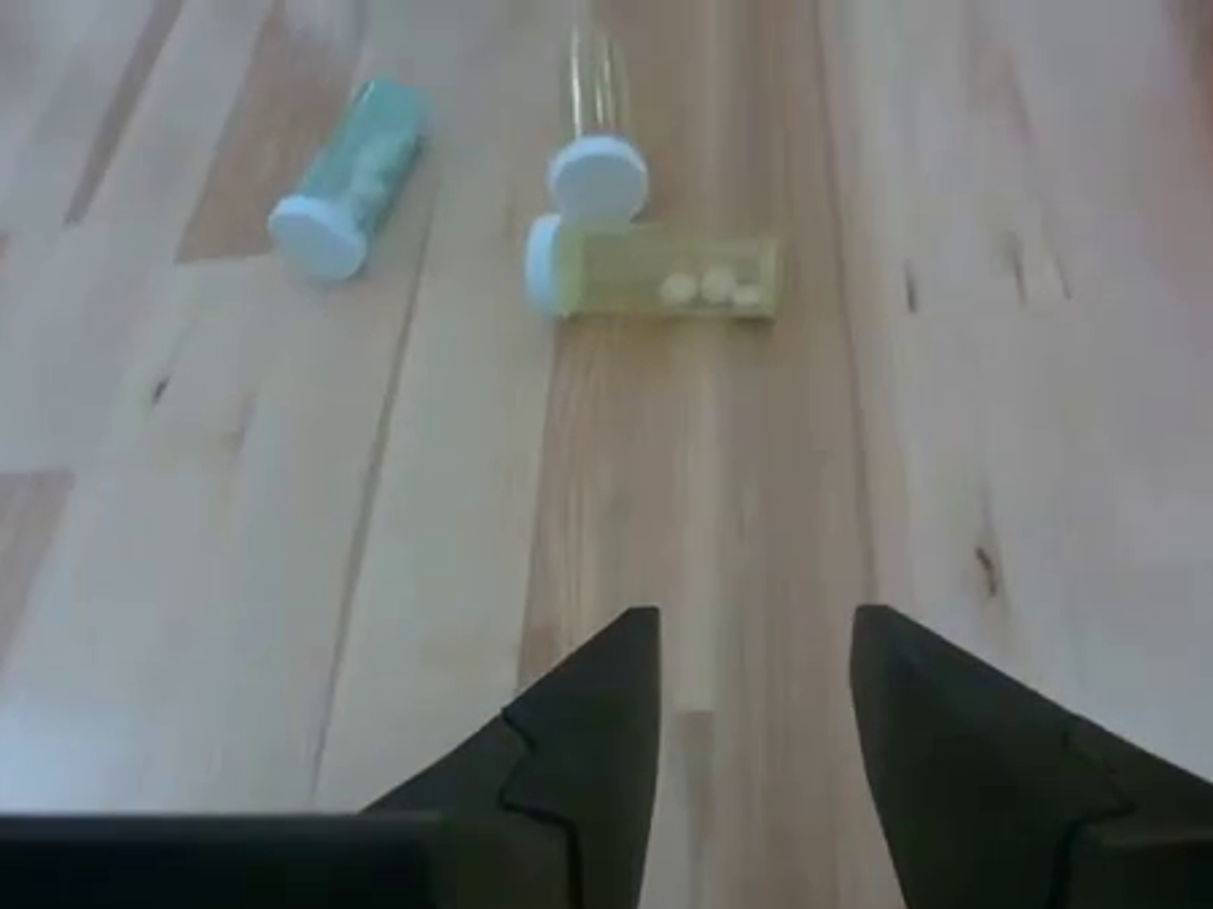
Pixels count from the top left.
1. How much is the width of the pill bottle seen at (324, 224) (cm)?
It measures about 2.4 cm.
2. What's the straight distance from the pill bottle seen at (324, 224) over to the yellowish bottle seen at (603, 270) (cm)?
The distance is about 8.2 cm.
3. I'm curious how long the yellowish bottle seen at (603, 270) is. Use cm.
My estimate is 6.4 cm.
4. Tell me how far into the scene the pill bottle seen at (324, 224) sits, measured from the camera. Use cm.
Maybe 24.2 cm.
